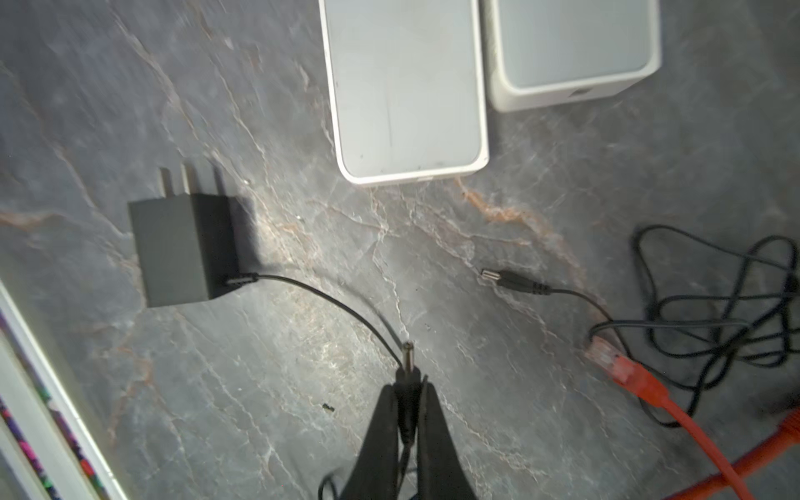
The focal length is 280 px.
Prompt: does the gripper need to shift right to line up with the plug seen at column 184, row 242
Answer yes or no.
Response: No.

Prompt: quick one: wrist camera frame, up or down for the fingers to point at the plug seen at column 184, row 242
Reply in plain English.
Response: In the wrist camera frame, the gripper points at the plug seen at column 184, row 242 by going up.

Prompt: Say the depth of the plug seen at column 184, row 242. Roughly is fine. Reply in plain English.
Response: In camera coordinates, the plug seen at column 184, row 242 has a depth of 13 cm.

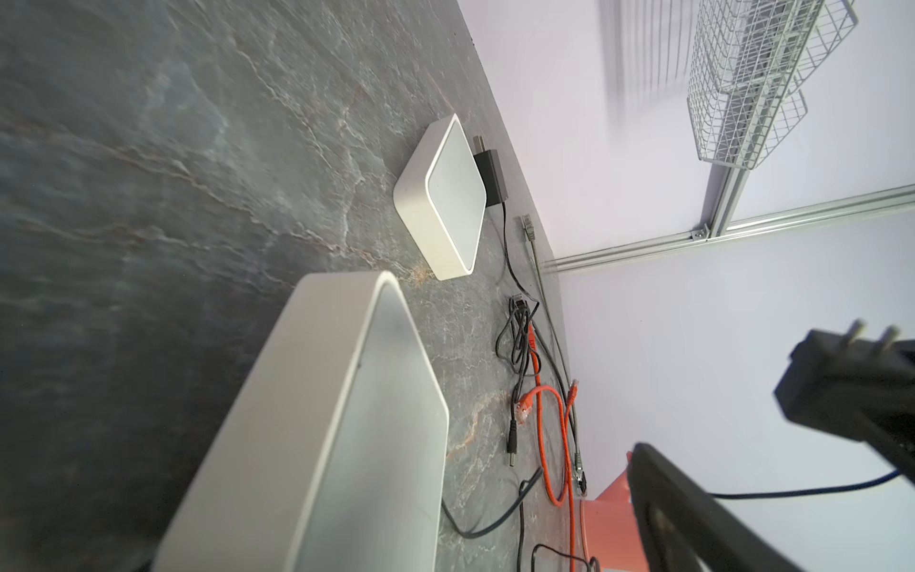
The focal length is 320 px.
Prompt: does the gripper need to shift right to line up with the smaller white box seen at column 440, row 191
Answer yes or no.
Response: No.

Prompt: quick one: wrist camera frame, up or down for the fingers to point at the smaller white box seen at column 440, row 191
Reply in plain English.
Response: In the wrist camera frame, the gripper points at the smaller white box seen at column 440, row 191 by going up.

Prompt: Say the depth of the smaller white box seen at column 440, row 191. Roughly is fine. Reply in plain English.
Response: In camera coordinates, the smaller white box seen at column 440, row 191 has a depth of 19 cm.

